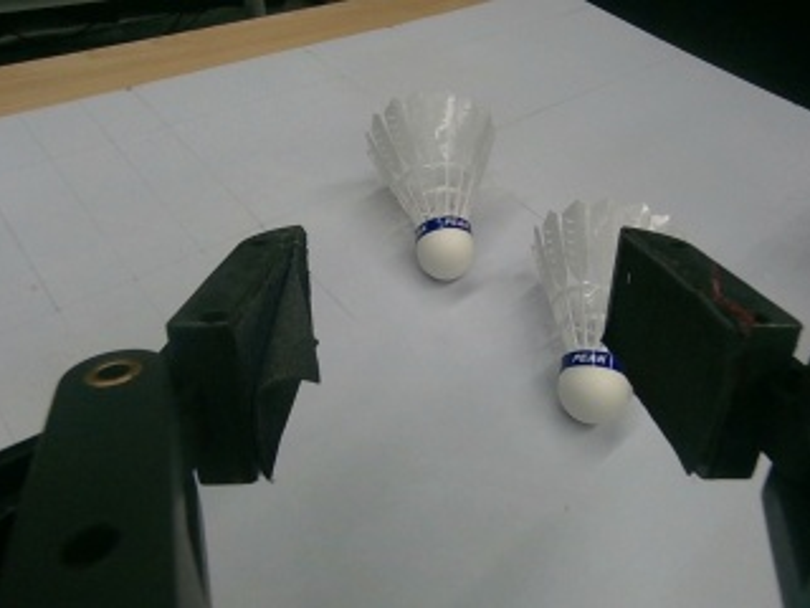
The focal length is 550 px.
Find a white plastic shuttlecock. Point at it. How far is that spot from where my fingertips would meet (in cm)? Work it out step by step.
Where the fingertips would meet: at (457, 280), depth: about 10.8 cm
White plastic shuttlecock: at (575, 236), depth: about 21.0 cm
Forward = object depth - fingertip depth = 21.0 - 10.8 = 10.2 cm
Right of the fingertips: about 5.0 cm
Down from the fingertips: about -2.1 cm
Total distance = sqrt(forward^2 + right^2 + down^2) = sqrt(10.2^2 + 5.0^2 + (-2.1)^2) = 11.6 cm
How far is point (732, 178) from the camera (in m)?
0.337
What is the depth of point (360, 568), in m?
0.164
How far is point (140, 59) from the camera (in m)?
0.385
